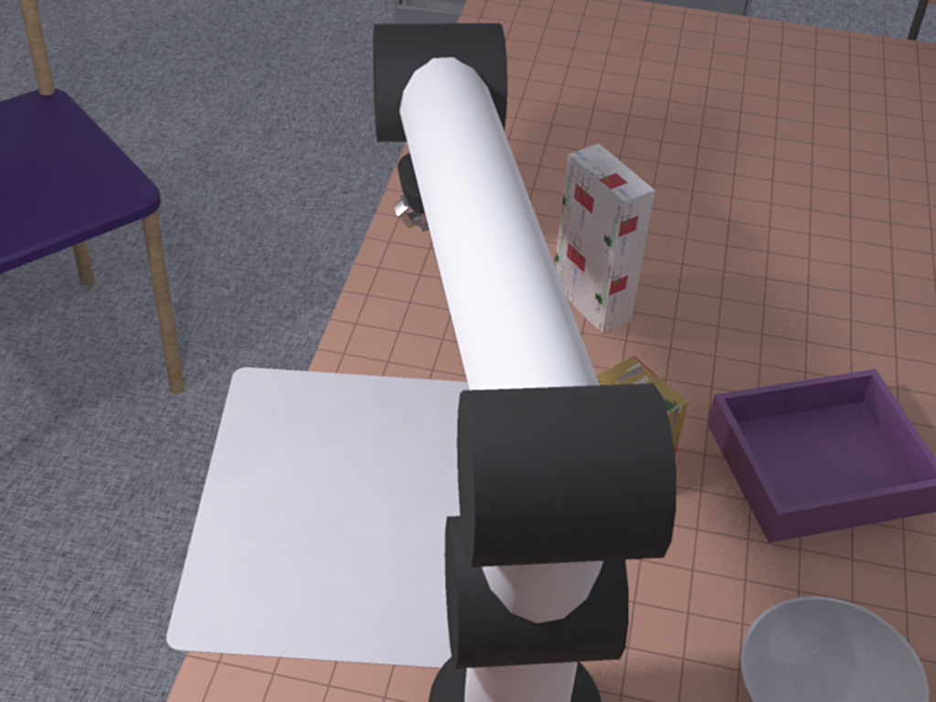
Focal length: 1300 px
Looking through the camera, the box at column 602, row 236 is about 131 centimetres away.
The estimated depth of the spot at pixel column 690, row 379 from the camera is 134 centimetres.
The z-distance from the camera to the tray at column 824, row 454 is 127 centimetres.
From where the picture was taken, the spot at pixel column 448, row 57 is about 113 centimetres away.
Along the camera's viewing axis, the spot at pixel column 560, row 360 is 80 centimetres out.
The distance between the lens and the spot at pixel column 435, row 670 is 108 centimetres.
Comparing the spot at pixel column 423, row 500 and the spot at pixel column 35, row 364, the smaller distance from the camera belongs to the spot at pixel column 423, row 500.
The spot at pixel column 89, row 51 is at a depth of 331 centimetres.
